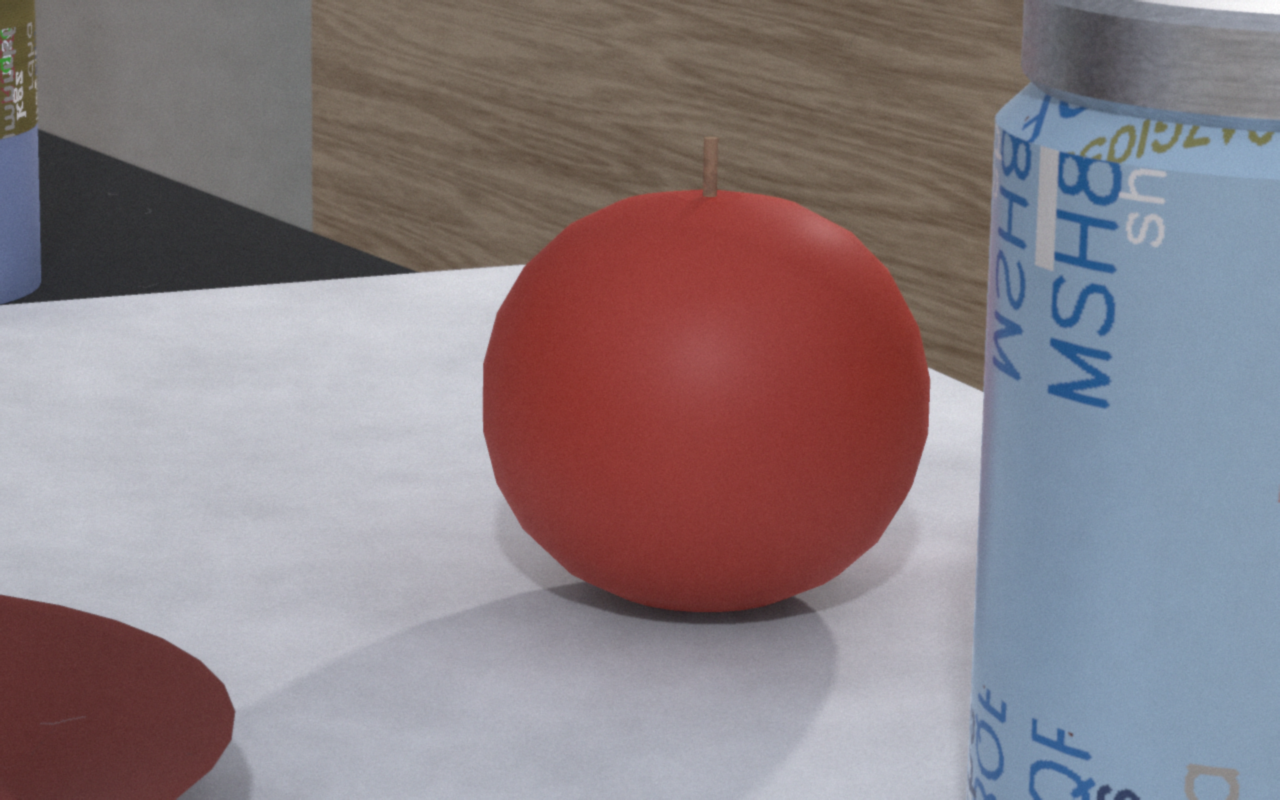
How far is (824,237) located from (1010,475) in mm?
142

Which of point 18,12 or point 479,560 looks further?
point 18,12

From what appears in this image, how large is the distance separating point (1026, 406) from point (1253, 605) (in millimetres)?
41

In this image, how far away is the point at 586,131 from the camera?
148.3 centimetres

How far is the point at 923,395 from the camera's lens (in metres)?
0.62

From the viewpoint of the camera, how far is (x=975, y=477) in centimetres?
72.3

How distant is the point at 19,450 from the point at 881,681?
0.712 feet

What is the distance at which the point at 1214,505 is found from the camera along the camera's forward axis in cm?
45.6

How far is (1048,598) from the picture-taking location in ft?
1.56

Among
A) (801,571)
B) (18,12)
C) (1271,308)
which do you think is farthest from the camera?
(18,12)

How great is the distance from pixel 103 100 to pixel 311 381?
8.997 feet

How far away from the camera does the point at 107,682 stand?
544 millimetres

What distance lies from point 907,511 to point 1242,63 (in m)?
0.26

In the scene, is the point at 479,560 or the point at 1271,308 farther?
the point at 479,560

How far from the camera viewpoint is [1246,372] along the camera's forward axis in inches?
17.76

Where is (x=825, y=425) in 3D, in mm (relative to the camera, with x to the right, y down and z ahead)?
(31, 4, 598)

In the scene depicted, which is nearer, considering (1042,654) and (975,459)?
(1042,654)

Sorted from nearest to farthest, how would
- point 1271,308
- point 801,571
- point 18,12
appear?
point 1271,308
point 801,571
point 18,12

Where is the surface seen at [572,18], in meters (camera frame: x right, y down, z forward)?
(-0.028, -0.158, 1.482)

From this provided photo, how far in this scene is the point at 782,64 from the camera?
1358mm

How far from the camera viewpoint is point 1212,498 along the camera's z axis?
456 millimetres

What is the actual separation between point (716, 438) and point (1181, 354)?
15.1 cm

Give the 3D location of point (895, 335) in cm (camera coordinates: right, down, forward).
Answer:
(4.4, -1.1, 61.2)
